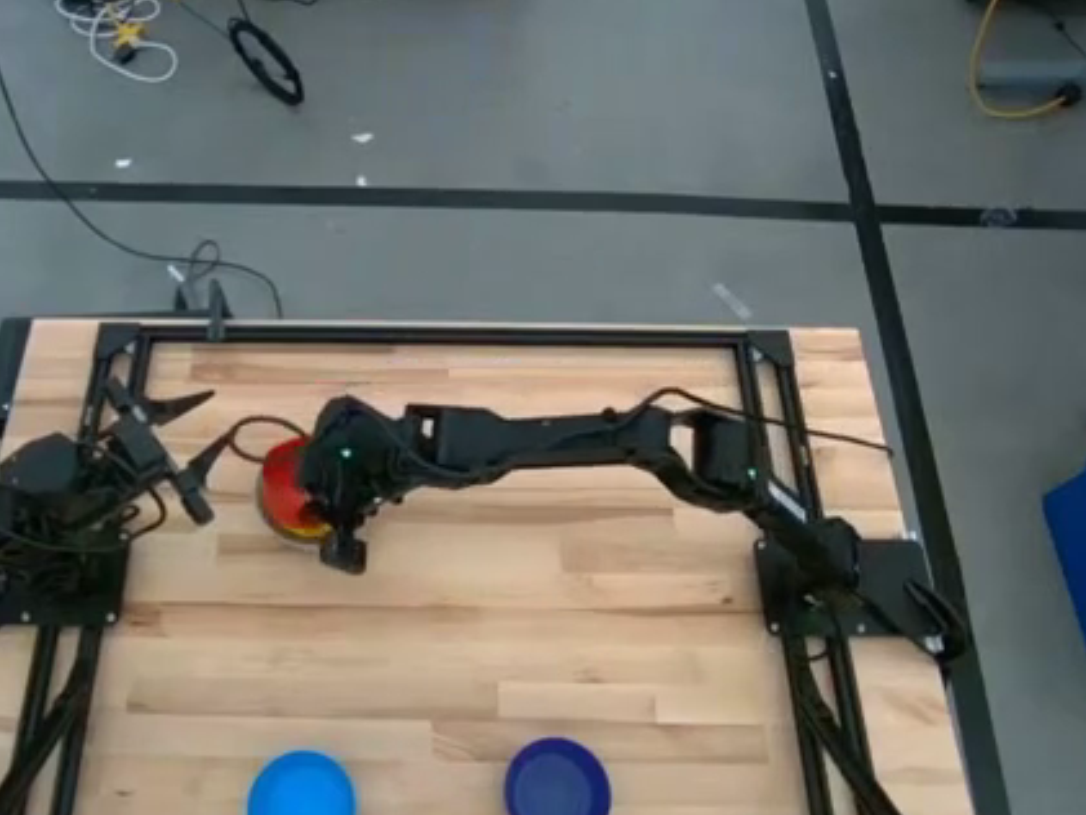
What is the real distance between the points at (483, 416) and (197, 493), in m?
0.31
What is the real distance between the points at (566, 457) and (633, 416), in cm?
7.2
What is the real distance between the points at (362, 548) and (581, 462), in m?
0.27
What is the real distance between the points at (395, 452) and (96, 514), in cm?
31.8
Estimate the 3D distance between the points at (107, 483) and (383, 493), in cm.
28.3
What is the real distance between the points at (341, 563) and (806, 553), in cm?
50.0
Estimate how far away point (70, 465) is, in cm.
76.8
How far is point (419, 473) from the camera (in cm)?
80.0
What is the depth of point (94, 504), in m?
0.84
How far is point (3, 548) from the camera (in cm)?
82.4
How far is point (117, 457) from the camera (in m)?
0.83
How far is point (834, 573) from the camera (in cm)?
88.9
